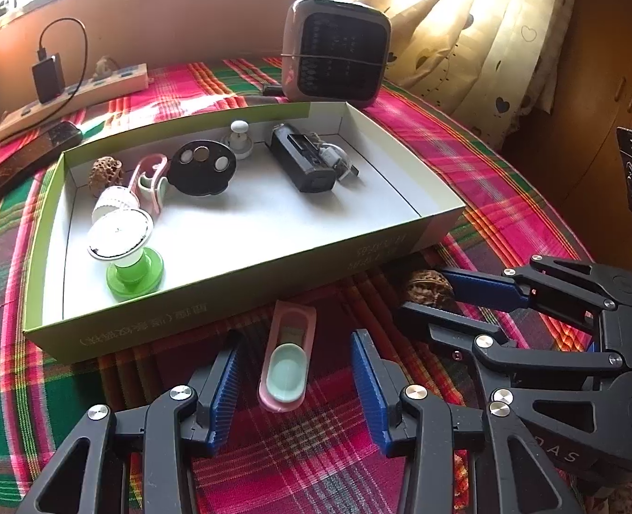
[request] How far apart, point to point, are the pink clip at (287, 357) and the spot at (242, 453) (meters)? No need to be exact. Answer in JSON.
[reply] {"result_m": 0.05}
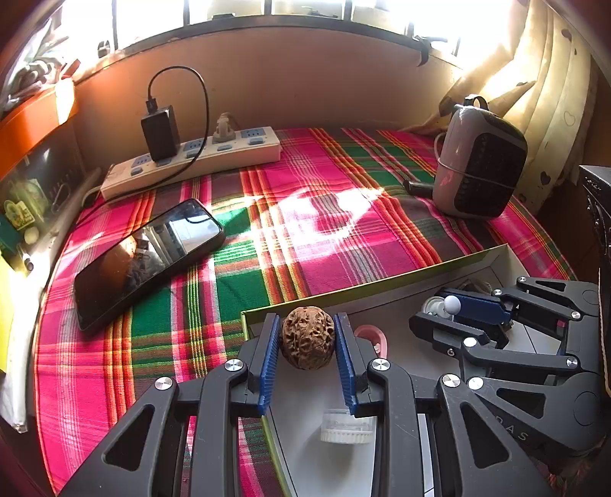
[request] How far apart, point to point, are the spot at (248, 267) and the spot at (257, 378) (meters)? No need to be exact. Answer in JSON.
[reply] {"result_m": 0.12}
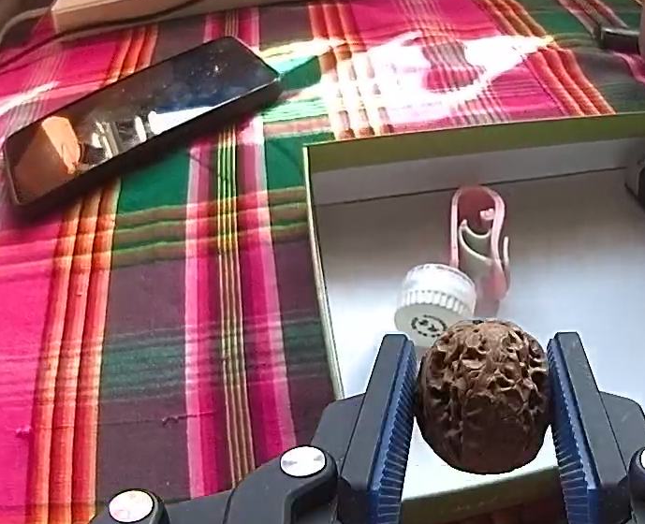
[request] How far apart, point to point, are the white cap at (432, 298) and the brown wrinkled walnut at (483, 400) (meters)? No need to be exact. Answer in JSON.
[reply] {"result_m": 0.09}
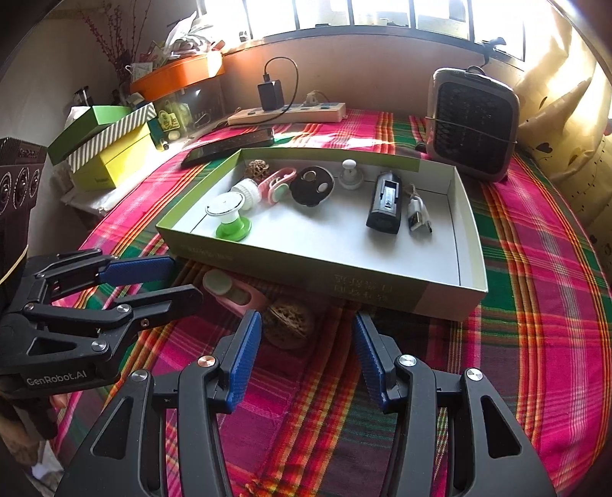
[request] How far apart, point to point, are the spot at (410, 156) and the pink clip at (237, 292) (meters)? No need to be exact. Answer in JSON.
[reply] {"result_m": 0.27}
